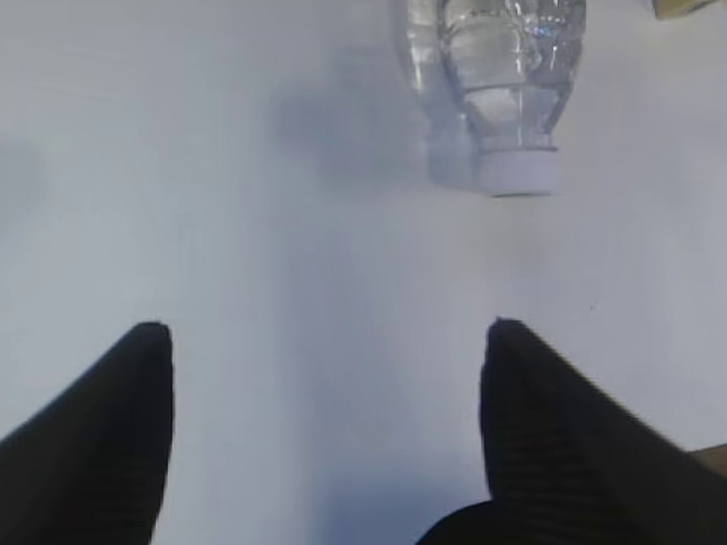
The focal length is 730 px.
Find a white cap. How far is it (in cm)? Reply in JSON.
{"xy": [510, 174], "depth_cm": 30.6}
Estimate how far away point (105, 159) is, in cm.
31.6
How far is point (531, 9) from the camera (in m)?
0.299
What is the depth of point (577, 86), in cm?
35.6
